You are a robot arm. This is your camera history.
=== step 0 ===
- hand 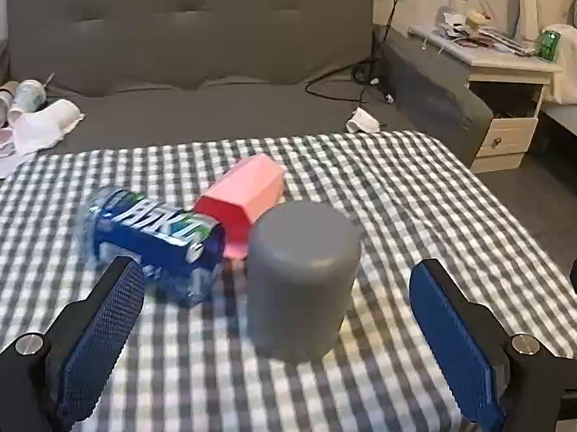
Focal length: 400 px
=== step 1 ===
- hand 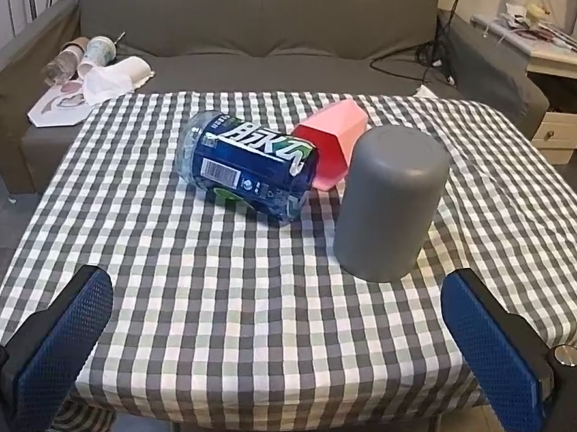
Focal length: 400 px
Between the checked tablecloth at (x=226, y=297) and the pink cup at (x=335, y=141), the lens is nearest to the checked tablecloth.
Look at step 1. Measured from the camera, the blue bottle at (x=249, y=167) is 31.4 centimeters away.
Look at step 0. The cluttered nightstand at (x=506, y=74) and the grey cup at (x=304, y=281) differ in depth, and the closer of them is the grey cup.
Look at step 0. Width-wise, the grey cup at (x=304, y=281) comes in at 6.5 centimeters.
